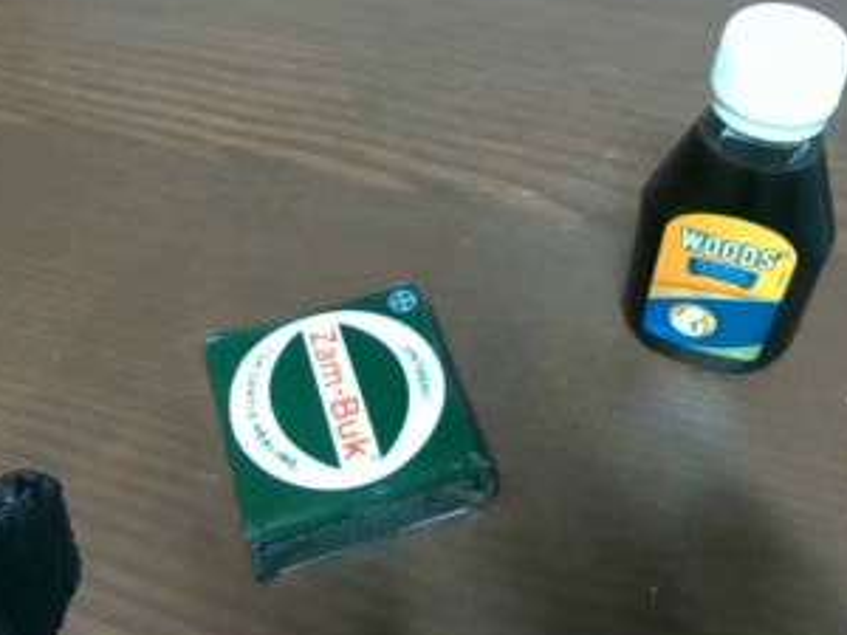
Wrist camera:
Is the dark bottle at (x=738, y=210)'s width under 3 cm? Nope.
Does the white cap at (x=789, y=52) measure wider than 1.8 cm across? Yep.
